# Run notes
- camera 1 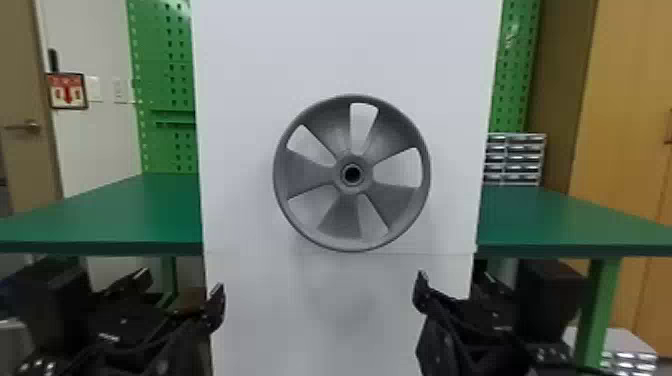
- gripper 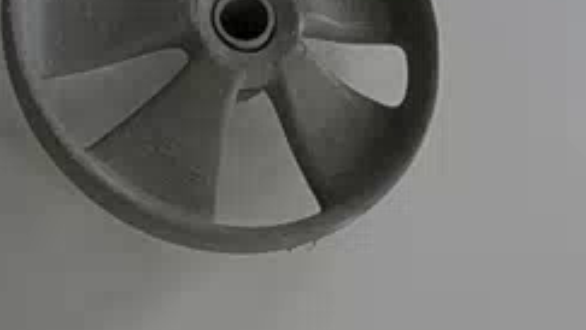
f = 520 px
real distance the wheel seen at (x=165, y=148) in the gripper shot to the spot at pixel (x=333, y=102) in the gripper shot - 4.8 inches
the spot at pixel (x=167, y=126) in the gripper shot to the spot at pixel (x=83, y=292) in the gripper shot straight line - 6.3 inches
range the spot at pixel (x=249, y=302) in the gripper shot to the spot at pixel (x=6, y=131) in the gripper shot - 9.2 inches
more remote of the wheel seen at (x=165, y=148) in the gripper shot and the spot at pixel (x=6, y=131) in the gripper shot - the spot at pixel (x=6, y=131) in the gripper shot
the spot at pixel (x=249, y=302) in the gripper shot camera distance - 15.9 inches
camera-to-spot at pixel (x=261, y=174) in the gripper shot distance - 16.8 inches
